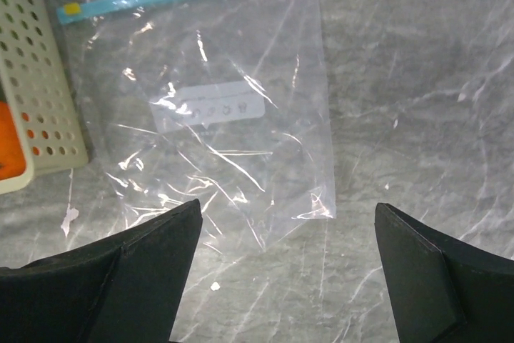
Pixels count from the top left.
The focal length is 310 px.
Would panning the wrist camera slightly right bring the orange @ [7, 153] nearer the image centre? No.
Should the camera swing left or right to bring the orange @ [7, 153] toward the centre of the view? Left.
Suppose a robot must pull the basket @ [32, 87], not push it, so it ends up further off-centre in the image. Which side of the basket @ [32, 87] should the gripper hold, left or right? Left.
